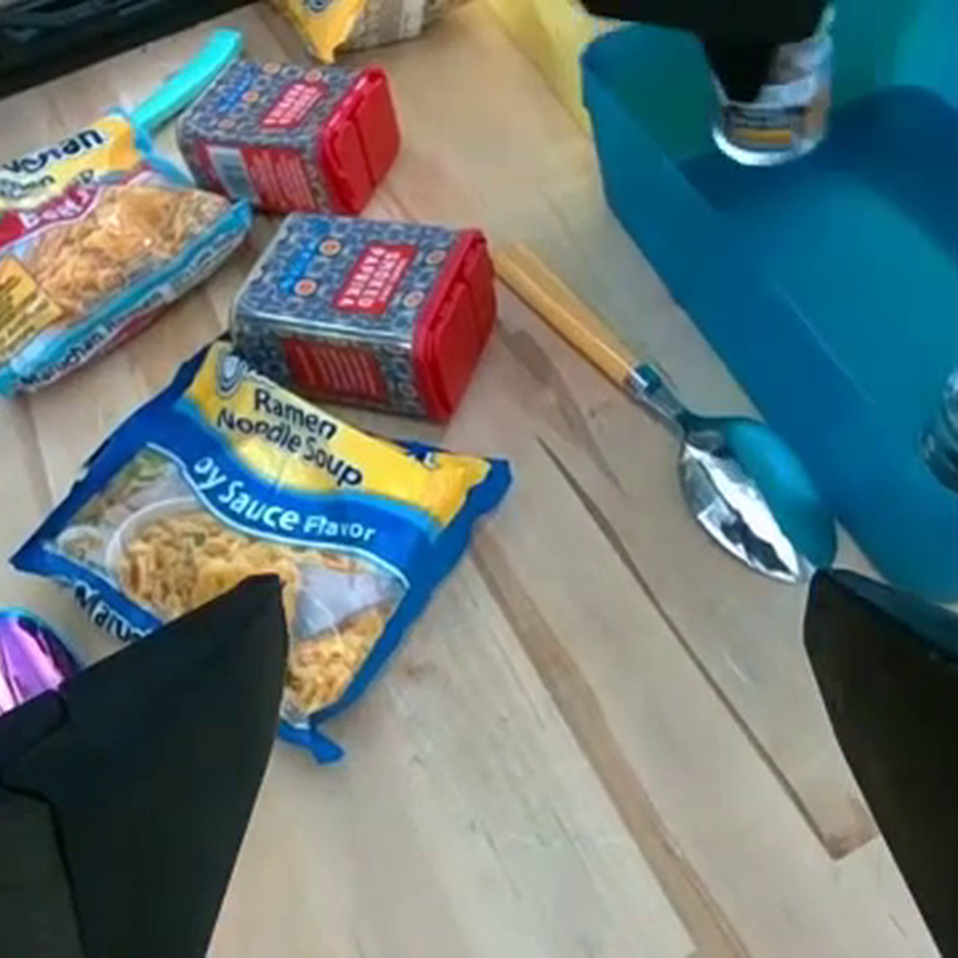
If the end effector travels 20cm straight along where it's pointed, does it stop short of the red box located at column 288, row 129?
A: No
B: Yes
B

Tell me the along-axis distance from the gripper's tips to the ramen packet located at column 235, row 488.
A: 79cm
B: 17cm
C: 29cm
D: 48cm
B

What lateral offset separates the ramen packet located at column 235, row 488 from the gripper's fingertips?
A: 9cm to the right
B: 9cm to the left
B

what in-plane offset gets the end effector aligned with the red box located at column 288, row 129 in the wrist cam view
A: 10cm to the left, 6cm down
B: 10cm to the left, 6cm up
C: 10cm to the right, 6cm down
D: 10cm to the right, 6cm up
B

Sideways, where's the metal spoon located at column 749, row 490 compared to the fingertips?
A: 8cm to the right
B: 8cm to the left
A

how far ahead along the gripper direction is the metal spoon located at column 749, row 490
A: 17cm
B: 37cm
A

